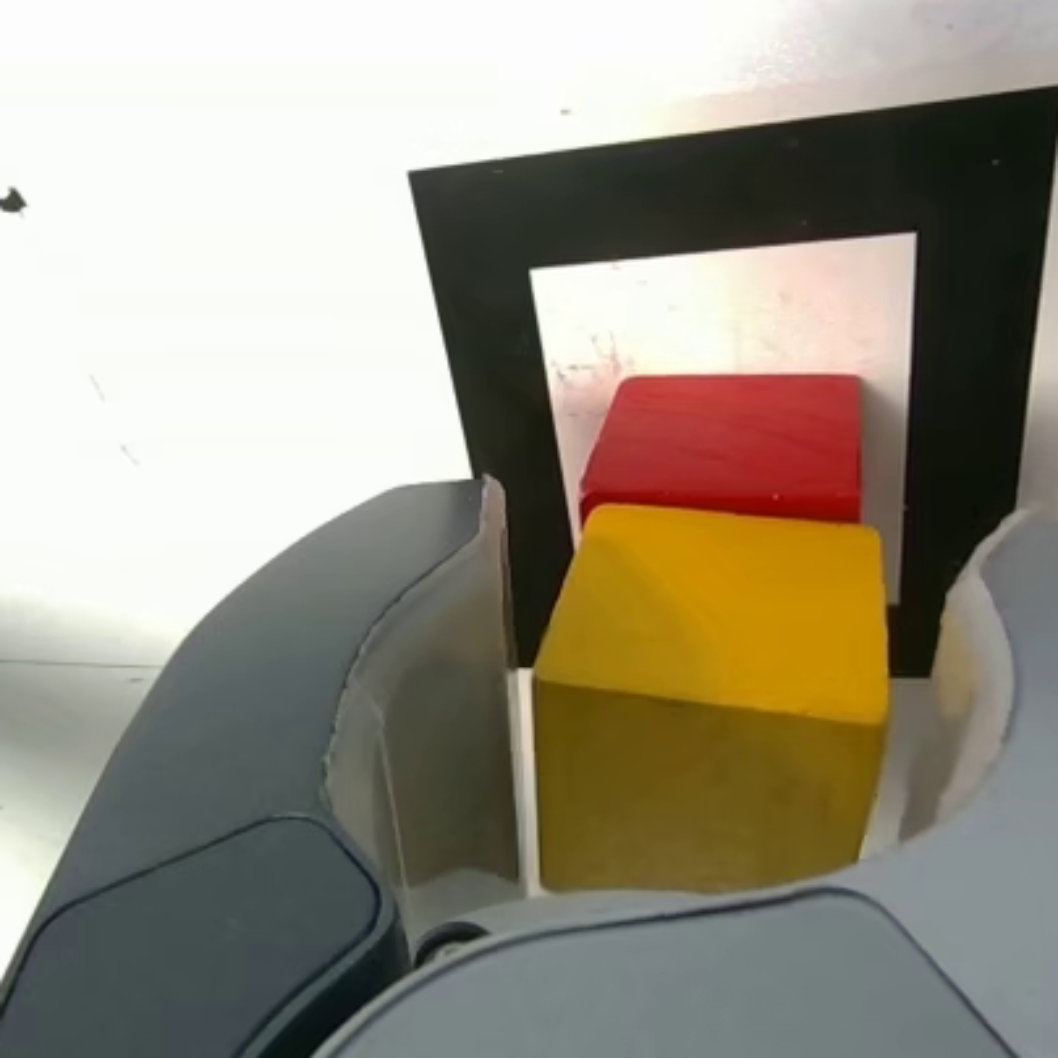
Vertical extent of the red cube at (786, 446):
1.6 inches
